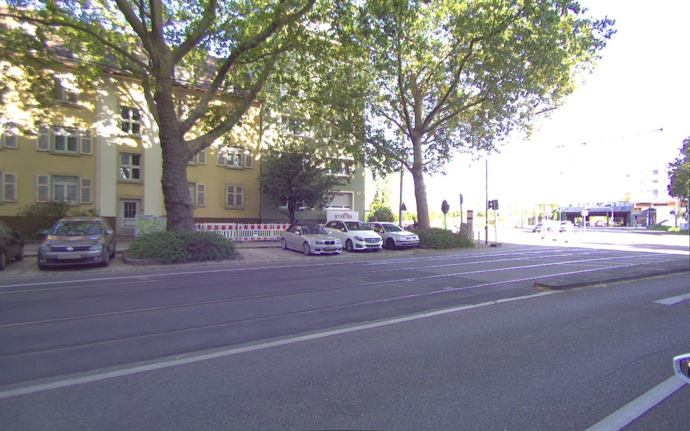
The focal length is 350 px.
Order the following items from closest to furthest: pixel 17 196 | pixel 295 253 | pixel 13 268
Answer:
pixel 13 268 < pixel 295 253 < pixel 17 196

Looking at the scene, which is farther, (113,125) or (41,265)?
(113,125)

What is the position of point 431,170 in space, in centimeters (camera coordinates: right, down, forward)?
(623, -338, 2634)

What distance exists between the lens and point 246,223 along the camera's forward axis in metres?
21.1

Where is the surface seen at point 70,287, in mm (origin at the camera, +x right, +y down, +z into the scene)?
(-5621, 1352, 7185)

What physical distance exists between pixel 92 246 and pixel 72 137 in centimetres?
1535

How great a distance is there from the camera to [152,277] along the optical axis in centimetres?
844

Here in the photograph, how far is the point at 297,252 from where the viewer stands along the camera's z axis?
52.0 ft

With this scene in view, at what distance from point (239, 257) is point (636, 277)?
12.5 m

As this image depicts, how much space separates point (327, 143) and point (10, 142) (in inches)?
810

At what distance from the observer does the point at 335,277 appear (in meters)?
8.49

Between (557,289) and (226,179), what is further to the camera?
(226,179)

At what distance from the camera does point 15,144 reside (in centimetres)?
2022

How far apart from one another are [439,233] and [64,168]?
902 inches

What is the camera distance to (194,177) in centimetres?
2546

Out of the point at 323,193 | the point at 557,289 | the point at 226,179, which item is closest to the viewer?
the point at 557,289

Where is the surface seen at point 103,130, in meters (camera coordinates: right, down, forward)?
(-15.44, -5.35, 22.35)

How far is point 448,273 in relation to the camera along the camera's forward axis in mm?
9226

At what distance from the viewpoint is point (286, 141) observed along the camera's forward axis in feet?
94.5

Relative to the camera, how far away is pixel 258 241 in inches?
781

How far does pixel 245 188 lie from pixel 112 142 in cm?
894

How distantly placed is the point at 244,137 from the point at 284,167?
5673mm

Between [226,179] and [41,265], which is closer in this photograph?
[41,265]
